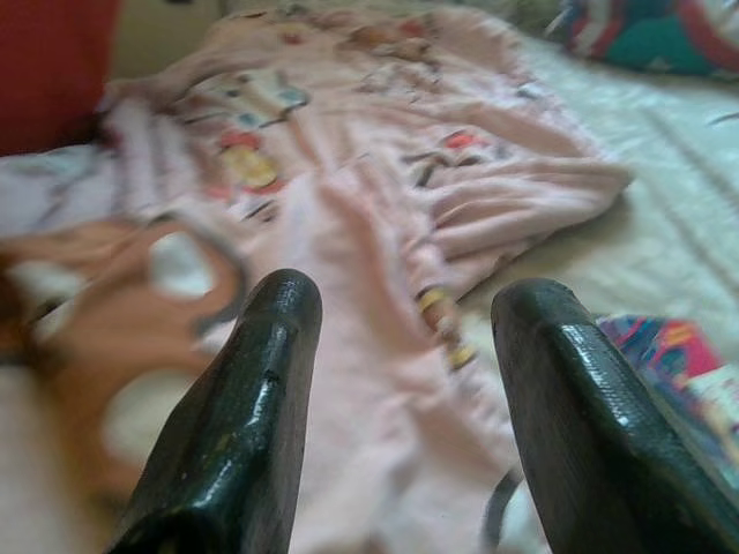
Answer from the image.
- depth of the pink cloth at (381, 231): 0.366 m
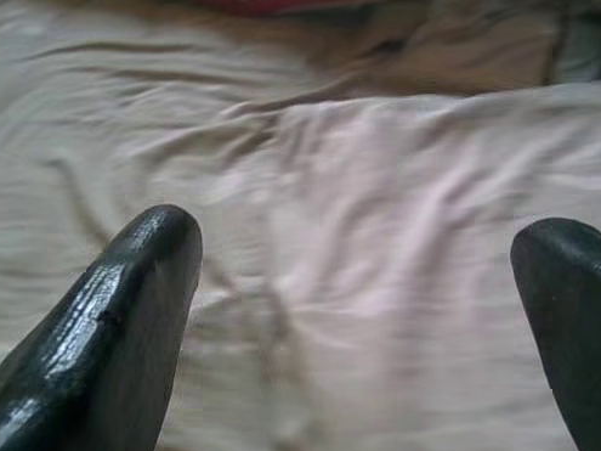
- depth of the spot at pixel (415, 209): 0.380 m
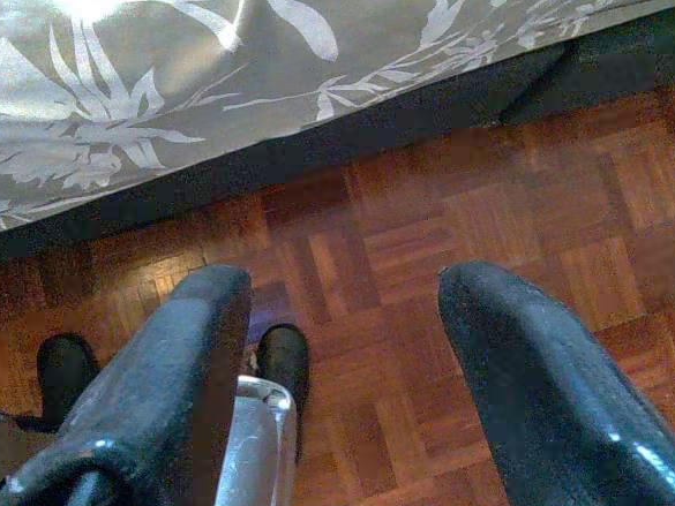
- depth of the parquet floor at (432, 212): 0.699 m
